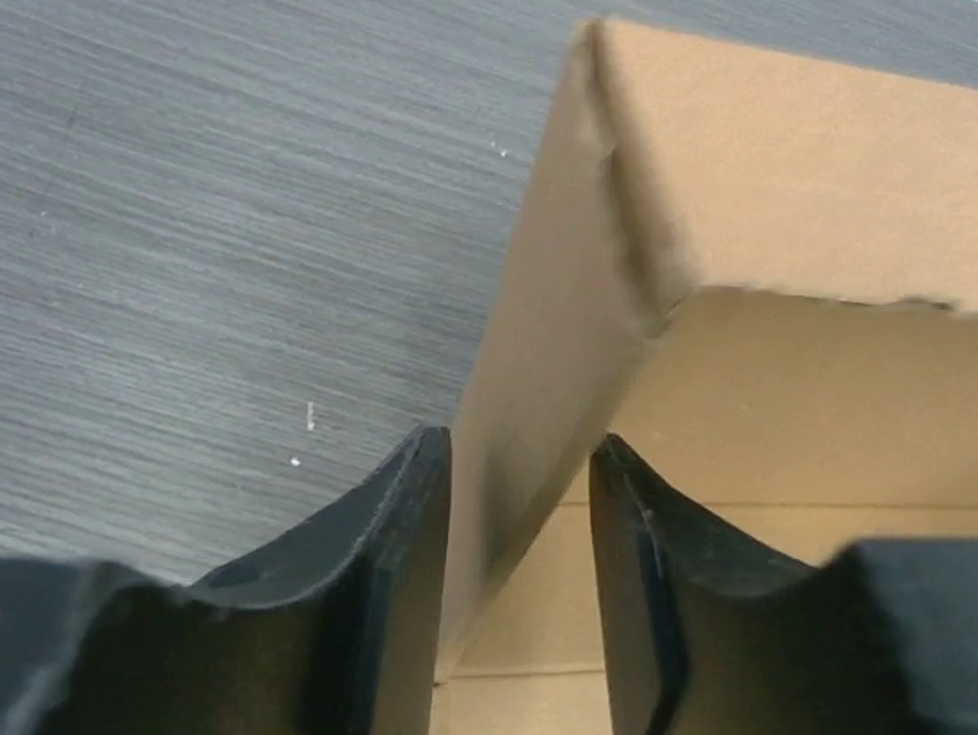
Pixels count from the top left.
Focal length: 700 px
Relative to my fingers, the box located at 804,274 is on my right.
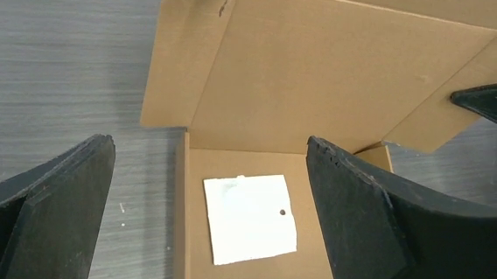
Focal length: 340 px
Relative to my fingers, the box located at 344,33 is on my right.
